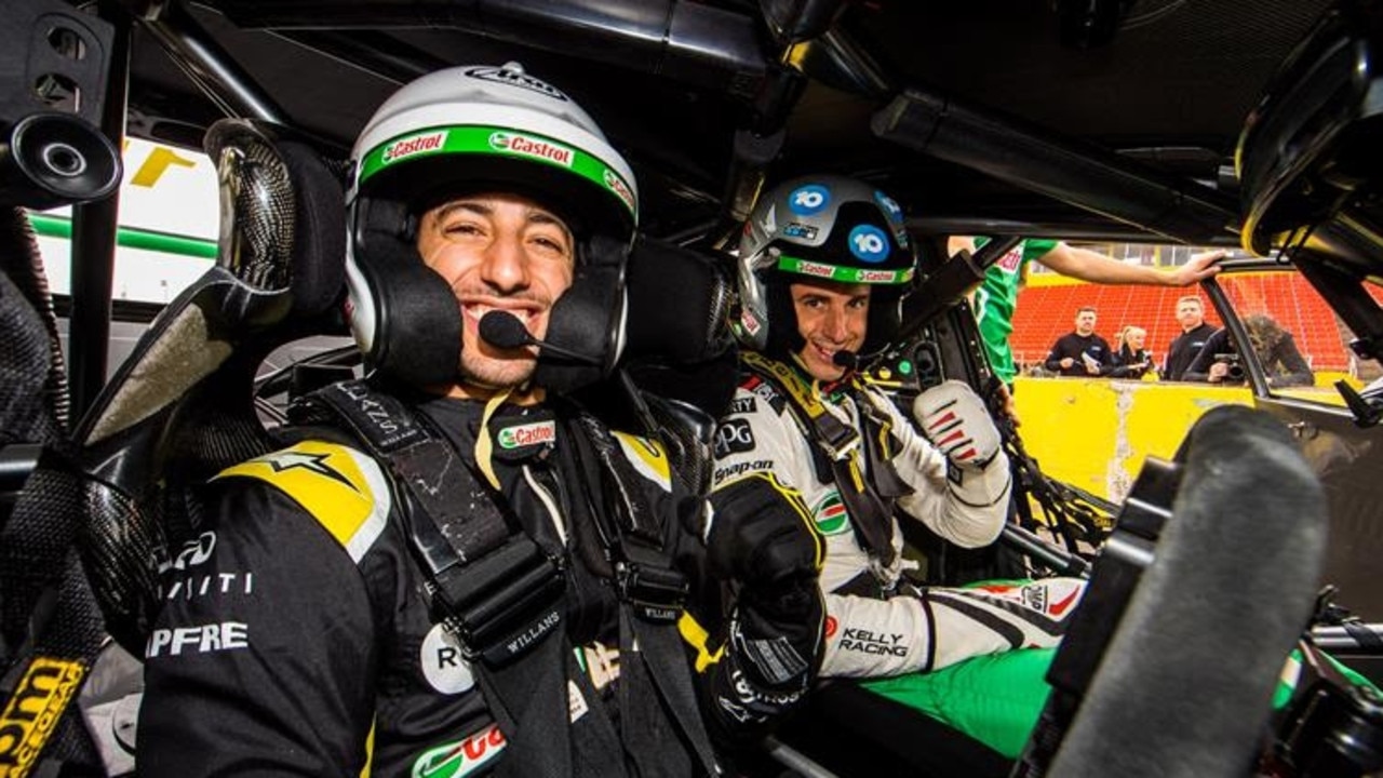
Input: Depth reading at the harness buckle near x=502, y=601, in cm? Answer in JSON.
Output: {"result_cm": 63.6}
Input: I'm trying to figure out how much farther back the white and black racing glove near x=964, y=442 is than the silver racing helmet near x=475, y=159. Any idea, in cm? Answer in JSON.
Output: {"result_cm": 46.2}
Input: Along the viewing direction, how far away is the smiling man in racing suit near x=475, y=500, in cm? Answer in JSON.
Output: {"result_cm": 67.3}
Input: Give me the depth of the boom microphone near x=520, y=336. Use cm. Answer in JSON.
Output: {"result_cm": 73.0}
